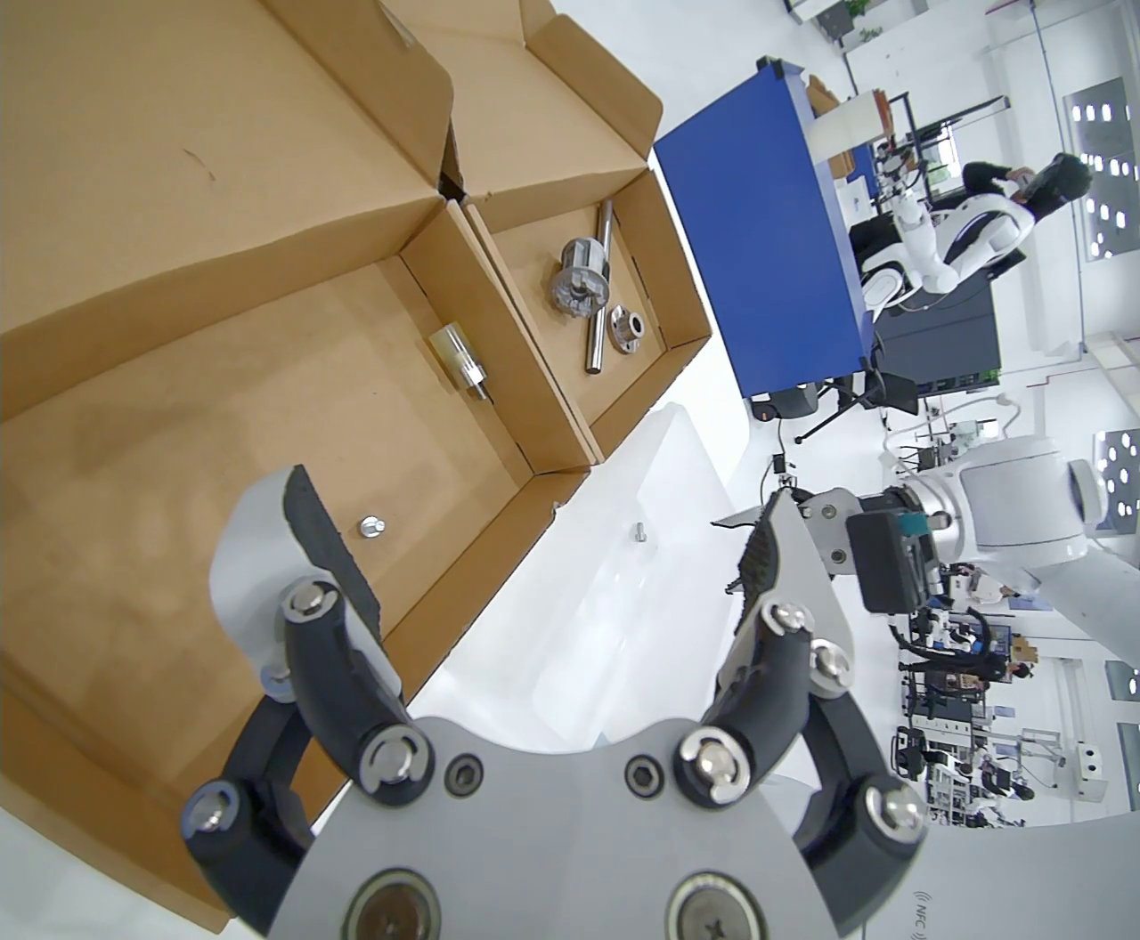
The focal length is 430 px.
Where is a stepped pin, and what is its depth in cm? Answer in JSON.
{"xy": [459, 354], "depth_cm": 30.9}
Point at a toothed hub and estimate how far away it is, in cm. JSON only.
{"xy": [576, 279], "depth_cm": 39.5}
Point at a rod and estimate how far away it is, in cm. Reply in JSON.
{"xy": [596, 345], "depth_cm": 44.8}
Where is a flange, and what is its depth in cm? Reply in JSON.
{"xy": [629, 326], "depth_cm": 49.0}
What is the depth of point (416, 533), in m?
0.29
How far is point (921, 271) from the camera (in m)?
1.62
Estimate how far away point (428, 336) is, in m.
0.32
